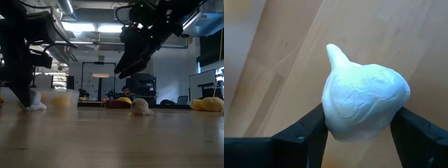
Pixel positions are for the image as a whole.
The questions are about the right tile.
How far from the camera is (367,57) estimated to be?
0.12 meters

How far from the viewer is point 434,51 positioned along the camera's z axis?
110mm

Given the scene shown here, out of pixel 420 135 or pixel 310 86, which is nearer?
pixel 420 135

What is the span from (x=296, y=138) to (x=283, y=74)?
3.65 inches

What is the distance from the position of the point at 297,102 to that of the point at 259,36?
72mm

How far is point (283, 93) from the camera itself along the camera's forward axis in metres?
0.14

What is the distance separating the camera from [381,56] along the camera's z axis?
0.12 meters

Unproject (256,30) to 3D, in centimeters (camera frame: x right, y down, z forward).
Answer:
(-7.4, -5.1, 14.7)

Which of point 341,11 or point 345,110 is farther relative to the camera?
point 341,11

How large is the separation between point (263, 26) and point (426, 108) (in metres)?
0.16

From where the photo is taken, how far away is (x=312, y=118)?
82 millimetres

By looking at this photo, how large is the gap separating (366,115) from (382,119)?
0.041 ft

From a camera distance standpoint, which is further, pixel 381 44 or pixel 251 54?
pixel 251 54

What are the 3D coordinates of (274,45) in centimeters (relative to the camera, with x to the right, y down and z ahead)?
(-5.7, -3.6, 14.3)

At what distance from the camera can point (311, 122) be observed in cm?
7.7

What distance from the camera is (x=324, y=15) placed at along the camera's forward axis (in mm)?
129

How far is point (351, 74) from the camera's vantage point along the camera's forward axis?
0.09 m

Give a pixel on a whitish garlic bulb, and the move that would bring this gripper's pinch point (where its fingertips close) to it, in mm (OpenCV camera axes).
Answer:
(362,100), offset (-2, -11, -27)
